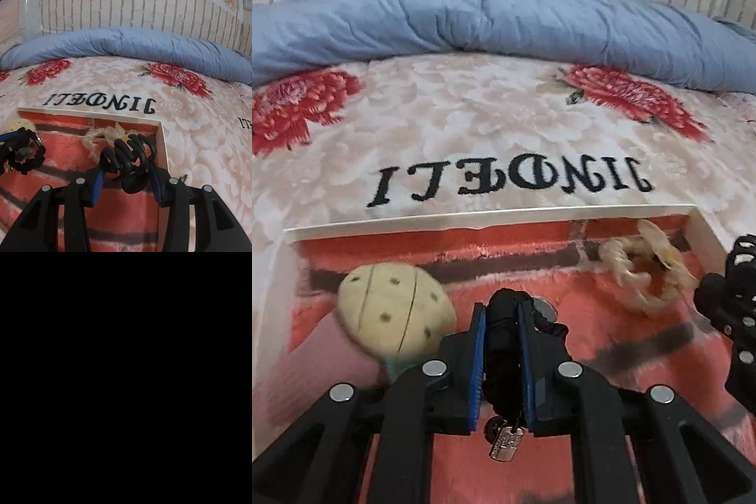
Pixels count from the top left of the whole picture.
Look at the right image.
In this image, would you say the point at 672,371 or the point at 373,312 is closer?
the point at 373,312

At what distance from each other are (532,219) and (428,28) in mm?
439

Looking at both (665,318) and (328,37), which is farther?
(328,37)

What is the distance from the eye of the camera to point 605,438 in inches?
2.03

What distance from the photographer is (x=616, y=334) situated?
18.2cm

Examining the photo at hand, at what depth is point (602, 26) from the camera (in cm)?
45.3

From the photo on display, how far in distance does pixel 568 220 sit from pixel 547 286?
50 mm

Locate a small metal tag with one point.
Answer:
(505, 445)

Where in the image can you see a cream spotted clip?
[395, 315]

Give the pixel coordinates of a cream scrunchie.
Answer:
[642,269]

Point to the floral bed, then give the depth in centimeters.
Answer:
(453, 133), 29.2 centimeters

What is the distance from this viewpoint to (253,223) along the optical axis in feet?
0.62

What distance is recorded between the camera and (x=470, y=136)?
29.2 cm

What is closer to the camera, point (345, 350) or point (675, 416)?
point (675, 416)

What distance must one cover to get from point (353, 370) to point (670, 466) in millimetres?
128

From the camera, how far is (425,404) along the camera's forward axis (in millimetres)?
64

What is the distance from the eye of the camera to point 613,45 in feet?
1.52

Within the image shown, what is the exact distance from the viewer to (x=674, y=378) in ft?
0.54

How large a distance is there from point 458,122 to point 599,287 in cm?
22.7

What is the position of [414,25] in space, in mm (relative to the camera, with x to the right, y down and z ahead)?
(-153, -386, 390)

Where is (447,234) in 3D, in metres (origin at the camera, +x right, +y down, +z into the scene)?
(-0.036, -0.011, 0.190)
